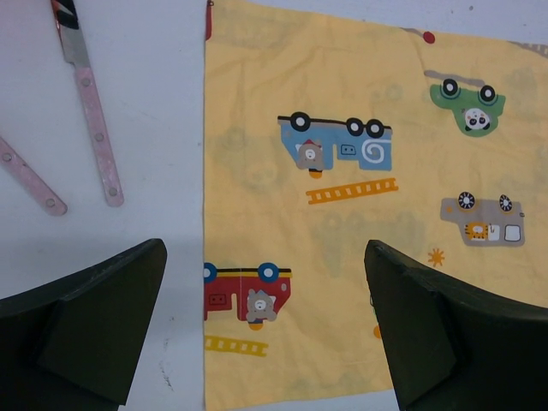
### What is the separation between the fingertips and the pink-handled knife seen at column 71, row 36?
[A] 0.256 m
[B] 0.376 m
A

### Relative to my fingertips, how far to the side is the yellow placemat seen at column 412, row 147?
[A] 0.142 m to the right
[B] 0.142 m to the left
A

### How far ahead of your fingertips is the yellow placemat seen at column 412, row 147, counting only the way the gripper faces?
[A] 0.117 m
[B] 0.177 m
B

